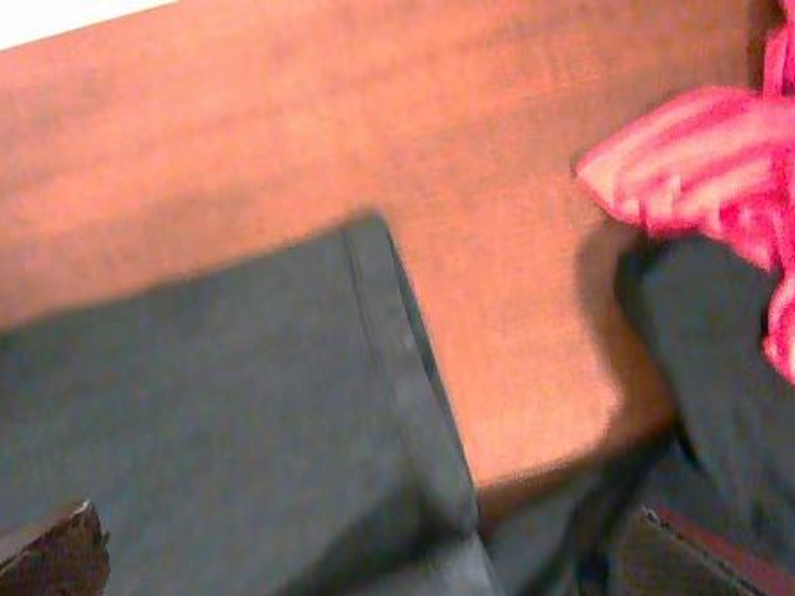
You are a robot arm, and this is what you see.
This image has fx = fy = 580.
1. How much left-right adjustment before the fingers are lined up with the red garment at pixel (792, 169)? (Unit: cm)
21.5 cm right
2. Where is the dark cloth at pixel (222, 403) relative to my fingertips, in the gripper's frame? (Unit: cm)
7.9 cm left, 10.3 cm down, 20.0 cm forward
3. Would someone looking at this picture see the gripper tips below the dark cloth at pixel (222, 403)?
yes
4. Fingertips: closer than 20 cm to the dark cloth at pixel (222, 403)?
no
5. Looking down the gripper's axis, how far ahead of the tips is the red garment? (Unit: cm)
~22.6 cm
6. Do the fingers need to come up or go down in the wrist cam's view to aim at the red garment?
up
